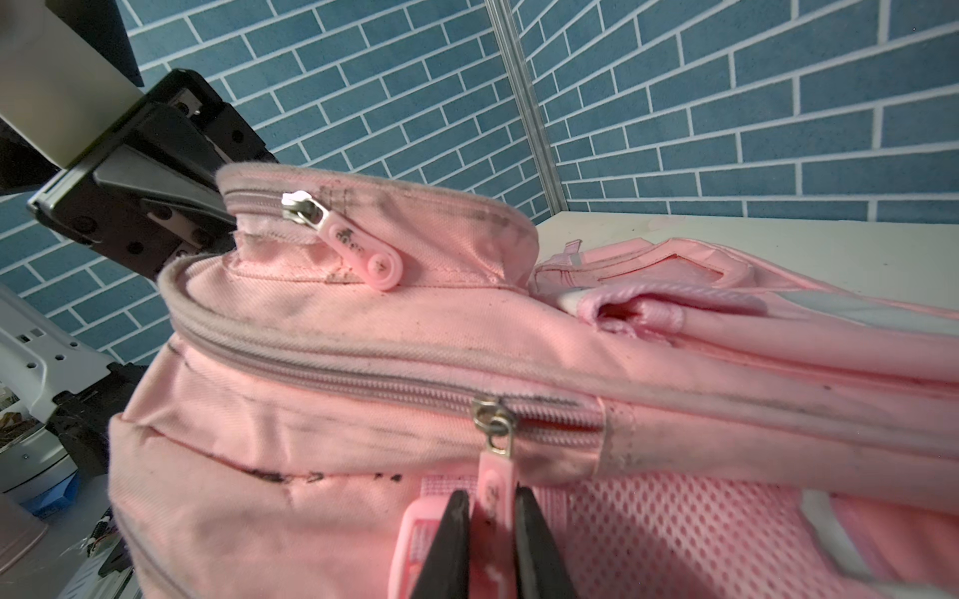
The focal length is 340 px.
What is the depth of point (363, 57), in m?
0.637
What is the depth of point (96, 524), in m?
0.416
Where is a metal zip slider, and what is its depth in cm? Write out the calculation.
Position in the image: (374, 260)
Opposite edges: (282, 194), (399, 280)
Apparent size = √((399 − 282)² + (280 − 194)²) = 145 px
Actual size ≈ 5.0 cm
Depth = focal length × actual size ÷ apparent size = 340 × 5.0 ÷ 145 = 11.7 cm
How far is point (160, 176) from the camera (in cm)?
14.1
